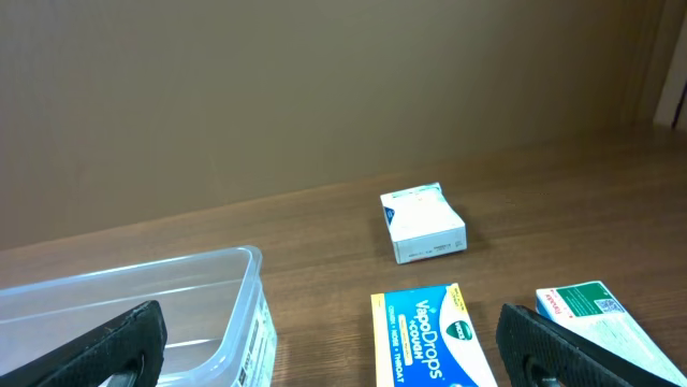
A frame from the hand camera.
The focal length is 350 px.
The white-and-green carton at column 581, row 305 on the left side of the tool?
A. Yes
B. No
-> B
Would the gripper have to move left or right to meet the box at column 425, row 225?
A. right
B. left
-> A
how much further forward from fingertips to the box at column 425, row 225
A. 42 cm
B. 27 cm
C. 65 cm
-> B
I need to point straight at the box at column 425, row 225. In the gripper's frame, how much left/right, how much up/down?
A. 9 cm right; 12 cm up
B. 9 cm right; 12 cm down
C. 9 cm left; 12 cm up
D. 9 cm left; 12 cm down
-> B
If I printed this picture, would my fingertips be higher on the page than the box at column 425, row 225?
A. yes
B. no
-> B
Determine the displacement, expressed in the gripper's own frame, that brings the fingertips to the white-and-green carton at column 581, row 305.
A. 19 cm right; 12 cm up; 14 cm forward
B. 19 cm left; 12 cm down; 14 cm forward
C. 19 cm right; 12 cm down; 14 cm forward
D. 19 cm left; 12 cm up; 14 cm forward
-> C
